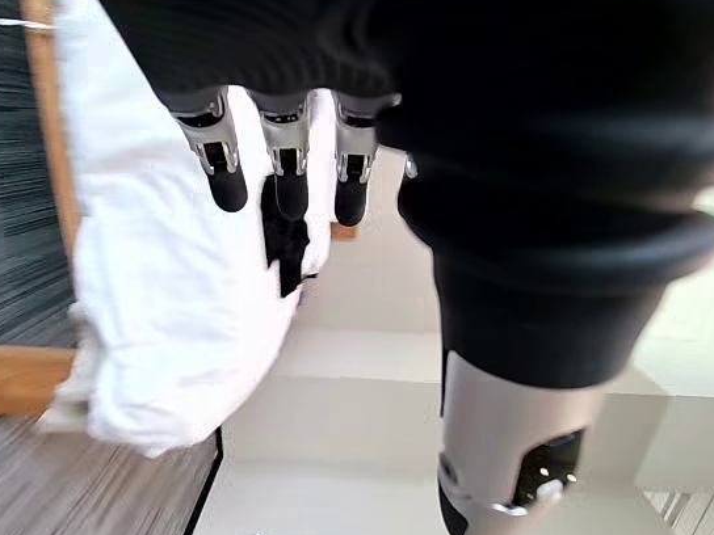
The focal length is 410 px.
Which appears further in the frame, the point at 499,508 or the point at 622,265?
the point at 499,508

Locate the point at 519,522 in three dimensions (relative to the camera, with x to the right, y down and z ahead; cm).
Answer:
(3.9, 6.1, 9.4)

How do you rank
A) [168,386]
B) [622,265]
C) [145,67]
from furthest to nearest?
[168,386]
[145,67]
[622,265]

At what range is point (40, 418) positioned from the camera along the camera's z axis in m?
0.695

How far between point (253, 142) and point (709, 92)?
0.604 m

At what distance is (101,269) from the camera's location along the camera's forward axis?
1.863 feet

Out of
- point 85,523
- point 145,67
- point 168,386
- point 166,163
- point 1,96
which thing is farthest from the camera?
point 85,523

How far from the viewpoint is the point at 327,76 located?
82mm

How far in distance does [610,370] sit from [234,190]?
0.140 meters

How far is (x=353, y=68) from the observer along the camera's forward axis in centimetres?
7.7

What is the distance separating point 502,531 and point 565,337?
5.8cm

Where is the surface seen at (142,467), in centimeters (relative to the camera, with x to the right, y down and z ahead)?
(-73.0, 68.2, 133.9)

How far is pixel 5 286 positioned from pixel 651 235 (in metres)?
1.025

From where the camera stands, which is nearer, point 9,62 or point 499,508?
point 499,508

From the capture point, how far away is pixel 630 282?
0.063 meters

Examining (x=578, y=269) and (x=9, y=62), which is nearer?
(x=578, y=269)

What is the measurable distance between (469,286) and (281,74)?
54 mm

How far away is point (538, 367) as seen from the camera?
0.075 m

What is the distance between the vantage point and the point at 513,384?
0.079 m

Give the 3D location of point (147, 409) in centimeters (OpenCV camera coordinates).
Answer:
(-32.0, 21.8, 60.8)

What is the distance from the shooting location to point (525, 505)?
9.2 cm

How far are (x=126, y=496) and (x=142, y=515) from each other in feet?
0.512

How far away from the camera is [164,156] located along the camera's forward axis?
55.1 centimetres
